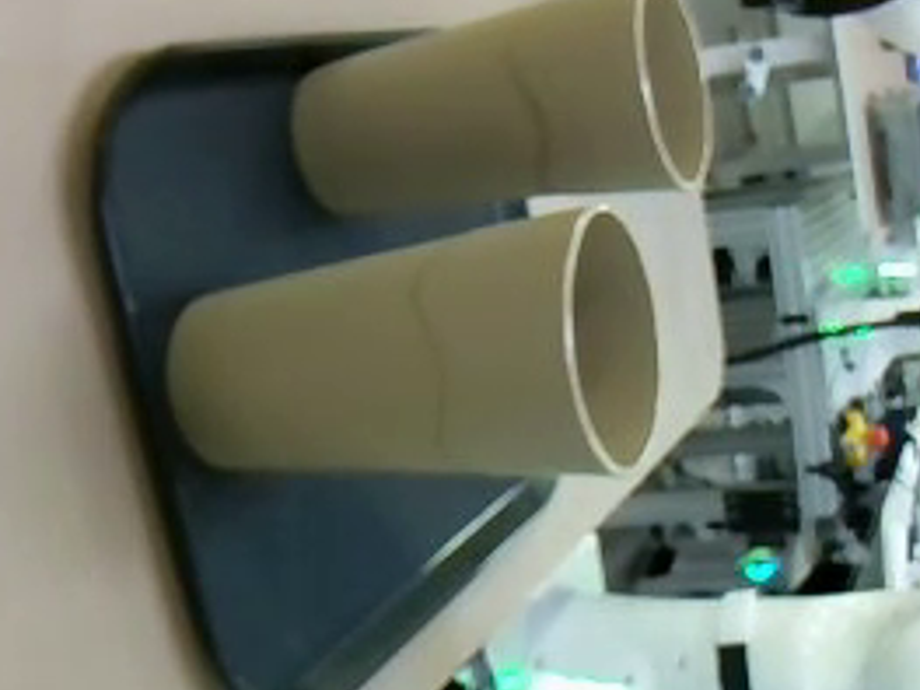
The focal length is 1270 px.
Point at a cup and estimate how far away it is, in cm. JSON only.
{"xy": [561, 96], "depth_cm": 44.6}
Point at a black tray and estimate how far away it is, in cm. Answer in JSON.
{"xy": [309, 569], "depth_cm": 51.6}
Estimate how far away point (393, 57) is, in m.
0.48
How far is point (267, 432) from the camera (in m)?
0.43
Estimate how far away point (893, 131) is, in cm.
220.1
